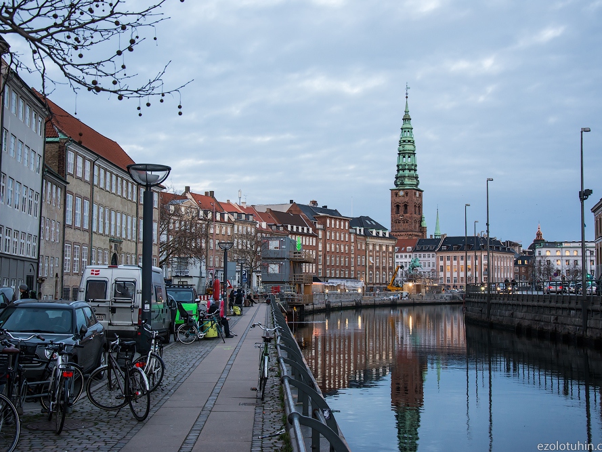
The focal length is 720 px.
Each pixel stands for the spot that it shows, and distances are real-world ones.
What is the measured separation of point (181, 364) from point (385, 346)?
2519 cm

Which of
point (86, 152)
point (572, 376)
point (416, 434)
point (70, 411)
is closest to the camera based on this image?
point (70, 411)

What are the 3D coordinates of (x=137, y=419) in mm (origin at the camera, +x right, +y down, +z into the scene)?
(-2441, 2884, 10692)

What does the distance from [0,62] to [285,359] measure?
6.33 metres

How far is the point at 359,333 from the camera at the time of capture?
2107 inches

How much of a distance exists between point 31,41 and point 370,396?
18.1m

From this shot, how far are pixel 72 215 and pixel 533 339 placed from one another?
32.0 m

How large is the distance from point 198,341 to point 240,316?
18855mm

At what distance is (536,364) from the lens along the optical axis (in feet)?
104

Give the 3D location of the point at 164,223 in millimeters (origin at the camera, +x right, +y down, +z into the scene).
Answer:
(-14622, -290, 77135)

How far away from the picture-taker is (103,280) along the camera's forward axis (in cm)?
2189

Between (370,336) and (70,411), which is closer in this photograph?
(70,411)

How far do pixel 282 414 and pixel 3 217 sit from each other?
3114 centimetres

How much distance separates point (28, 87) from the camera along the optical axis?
39817mm

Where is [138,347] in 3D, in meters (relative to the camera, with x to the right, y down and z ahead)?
(-3.08, 2.31, 13.61)

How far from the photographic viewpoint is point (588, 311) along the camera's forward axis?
37.7 metres

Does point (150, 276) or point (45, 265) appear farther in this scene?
point (45, 265)

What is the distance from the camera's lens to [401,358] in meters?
35.2

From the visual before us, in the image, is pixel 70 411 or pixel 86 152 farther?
pixel 86 152

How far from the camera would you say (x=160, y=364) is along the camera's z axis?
42.8ft

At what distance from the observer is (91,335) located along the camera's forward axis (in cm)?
1403

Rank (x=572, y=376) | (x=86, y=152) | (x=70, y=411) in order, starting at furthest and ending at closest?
(x=86, y=152)
(x=572, y=376)
(x=70, y=411)

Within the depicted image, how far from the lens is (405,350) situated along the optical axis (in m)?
39.8
